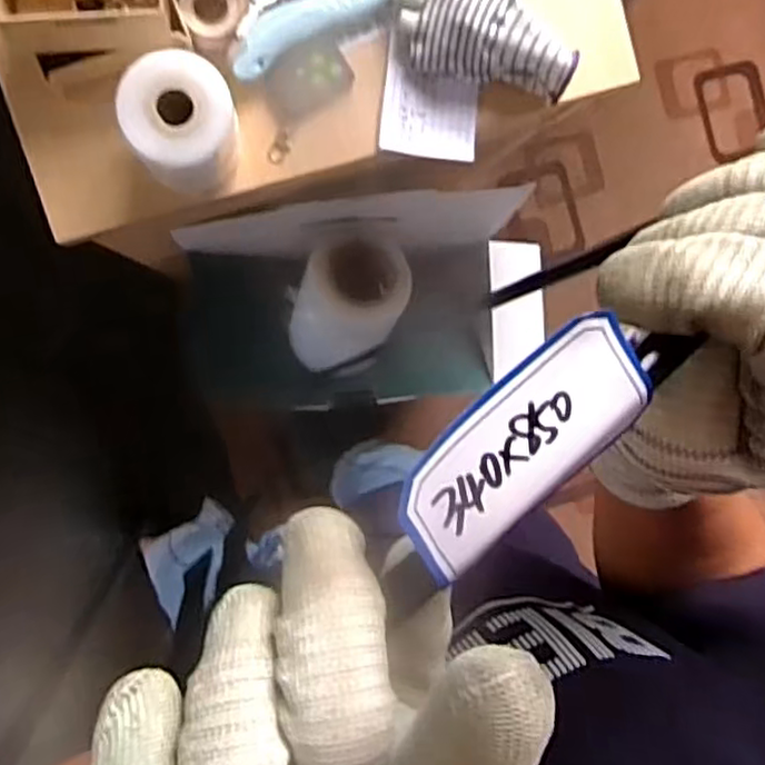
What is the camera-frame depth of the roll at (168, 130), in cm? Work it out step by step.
Edges: (176, 48), (177, 192)
True size across the line of sight ~ 10.2 cm
Size in pixels = sqrt((177 - 176)**2 + (192 - 48)**2) = 144 px
Focal length ~ 750 px
Distance = focal length * true size / size in pixels = 750 * 10.2 / 144 = 53.1 cm
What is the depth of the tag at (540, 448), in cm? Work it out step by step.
Edges: (410, 539), (632, 345)
True size across the line of sight ~ 6.2 cm
Size in pixels = sqrt((632 - 410)**2 + (539 - 345)**2) = 295 px
Distance = focal length * true size / size in pixels = 750 * 6.2 / 295 = 15.8 cm
